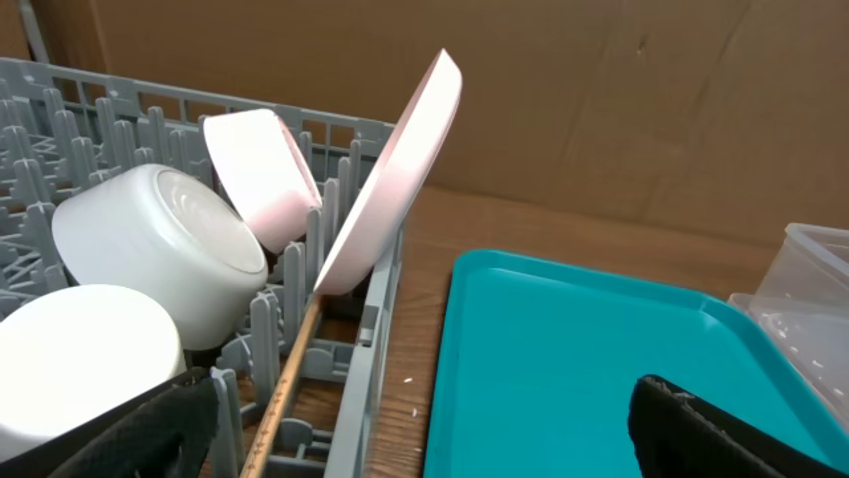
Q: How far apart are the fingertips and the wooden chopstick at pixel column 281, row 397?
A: Distance is 0.16 m.
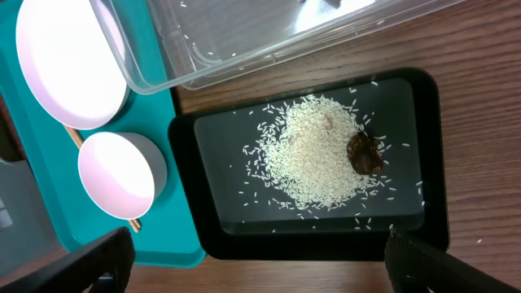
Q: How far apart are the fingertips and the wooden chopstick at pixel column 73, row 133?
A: Distance is 0.41 m.
